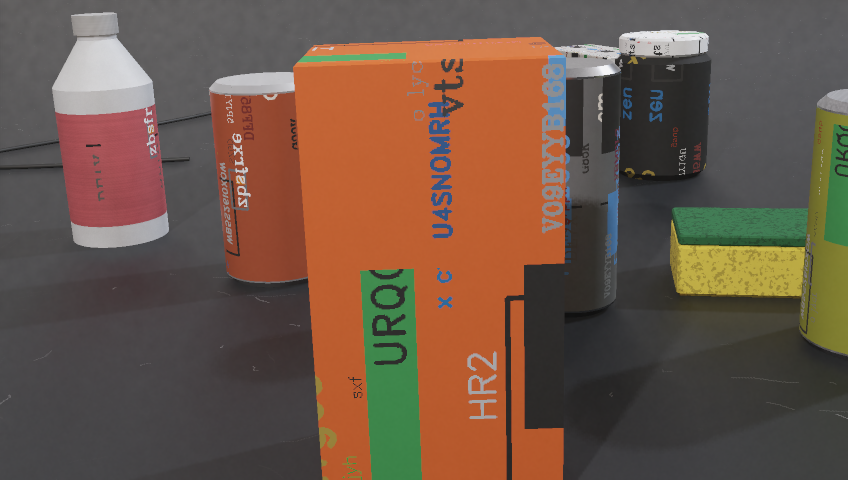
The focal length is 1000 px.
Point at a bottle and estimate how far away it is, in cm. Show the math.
Location: (109, 140)
Edge pixels: (94, 13), (120, 246)
Apparent span = √((120 - 94)² + (246 - 13)²) = 234 px
Actual span ≈ 15.9 cm
Distance = focal length · actual span / apparent span = 1000 · 15.9 / 234 = 67.9 cm
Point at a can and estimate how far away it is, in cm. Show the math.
Location: (259, 178)
Edge pixels: (250, 74), (265, 286)
Apparent span = √((265 - 250)² + (286 - 74)²) = 213 px
Actual span ≈ 12.7 cm
Distance = focal length · actual span / apparent span = 1000 · 12.7 / 213 = 59.6 cm
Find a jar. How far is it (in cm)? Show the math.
Location: (663, 104)
Edge pixels: (663, 31), (663, 180)
Apparent span = 180 - 31 = 149 px
Actual span ≈ 12.1 cm
Distance = focal length · actual span / apparent span = 1000 · 12.1 / 149 = 81.2 cm
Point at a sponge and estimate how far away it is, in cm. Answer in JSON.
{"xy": [738, 251], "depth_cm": 55.2}
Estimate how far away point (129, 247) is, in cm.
69.5
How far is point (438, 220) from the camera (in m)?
0.334
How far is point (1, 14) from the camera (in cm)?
338.7
